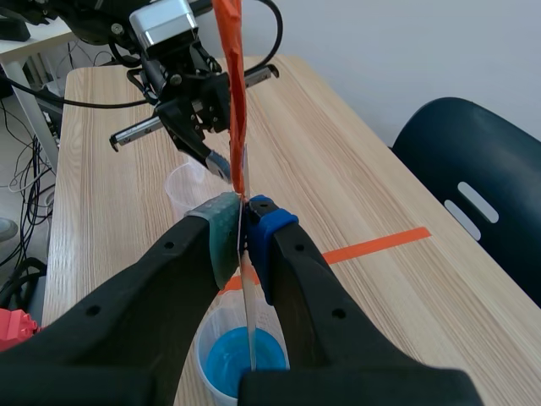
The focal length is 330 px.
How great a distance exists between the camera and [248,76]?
0.29 metres

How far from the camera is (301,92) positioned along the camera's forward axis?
798mm

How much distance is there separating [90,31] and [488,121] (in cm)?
68.8

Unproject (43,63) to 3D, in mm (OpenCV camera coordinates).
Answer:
(-1289, -767, 1808)

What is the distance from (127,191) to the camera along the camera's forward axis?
1.735 ft

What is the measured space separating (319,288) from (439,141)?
0.73 m

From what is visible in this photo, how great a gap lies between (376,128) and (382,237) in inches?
29.36

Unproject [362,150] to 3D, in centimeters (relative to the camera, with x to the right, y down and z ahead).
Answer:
(17.1, -10.0, 65.5)

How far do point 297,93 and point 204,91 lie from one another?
0.56 metres

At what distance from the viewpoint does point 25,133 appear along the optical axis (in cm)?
163.8

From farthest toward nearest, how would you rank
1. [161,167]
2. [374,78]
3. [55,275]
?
[374,78] → [161,167] → [55,275]

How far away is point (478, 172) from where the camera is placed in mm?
655

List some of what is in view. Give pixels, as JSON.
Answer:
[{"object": "blue beaker", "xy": [241, 359]}, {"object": "plate", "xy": [238, 152]}]

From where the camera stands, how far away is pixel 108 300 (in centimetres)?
6.6

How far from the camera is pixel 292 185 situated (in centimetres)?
57.0

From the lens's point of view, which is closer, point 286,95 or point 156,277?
point 156,277

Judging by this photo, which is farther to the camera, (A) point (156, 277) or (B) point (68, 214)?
(B) point (68, 214)

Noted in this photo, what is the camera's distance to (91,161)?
0.57 meters
